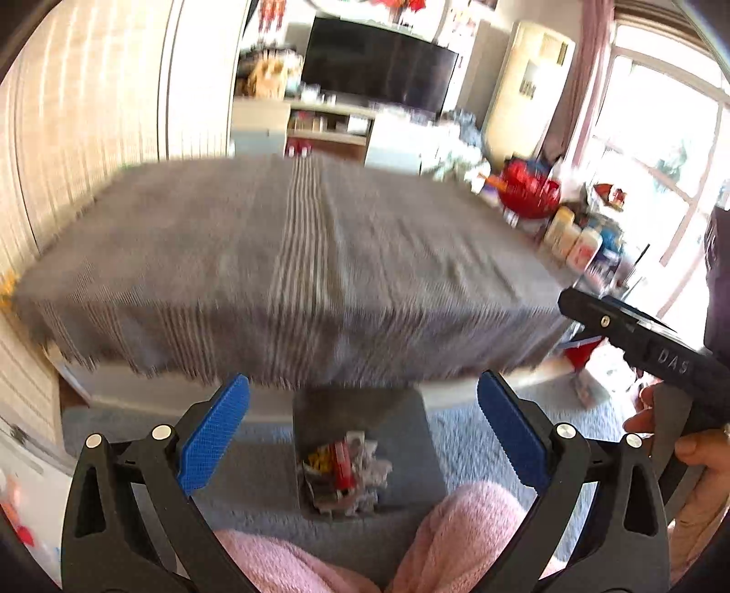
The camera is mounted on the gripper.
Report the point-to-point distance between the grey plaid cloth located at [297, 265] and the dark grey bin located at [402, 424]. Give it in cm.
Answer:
25.8
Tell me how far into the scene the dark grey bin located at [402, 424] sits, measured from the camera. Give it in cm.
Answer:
36.5
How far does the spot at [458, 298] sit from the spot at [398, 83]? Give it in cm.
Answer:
195.8
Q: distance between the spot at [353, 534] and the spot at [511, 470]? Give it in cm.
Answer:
41.6
